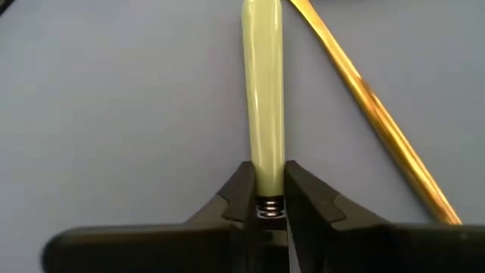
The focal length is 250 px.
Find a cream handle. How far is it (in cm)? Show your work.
Position in the image: (261, 33)
Endpoints: (248, 98), (282, 97)
Size in pixels = sqrt((282 - 248)^2 + (98 - 97)^2) = 34 px
Actual size: about 1.4 cm
Distance from the camera = focal length * actual size / size in pixels = 250 * 1.4 / 34 = 10.3 cm
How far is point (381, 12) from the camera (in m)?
0.126
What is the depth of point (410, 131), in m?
0.113
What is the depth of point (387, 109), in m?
0.115
